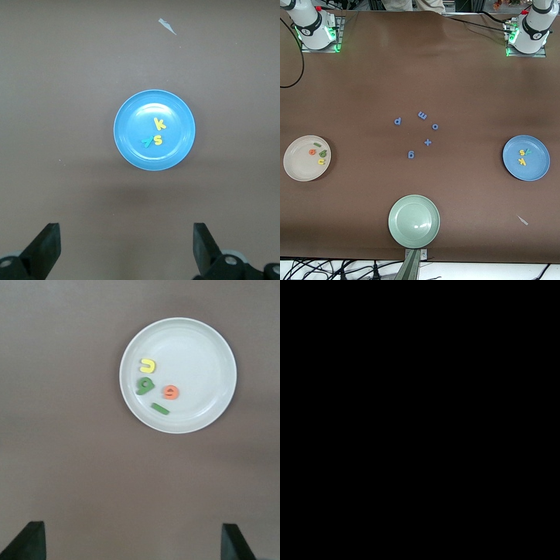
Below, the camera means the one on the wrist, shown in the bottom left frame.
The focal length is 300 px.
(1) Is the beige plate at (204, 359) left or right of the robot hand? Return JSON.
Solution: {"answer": "right"}
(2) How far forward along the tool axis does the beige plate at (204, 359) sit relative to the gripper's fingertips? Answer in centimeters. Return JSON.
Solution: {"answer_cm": 37.0}
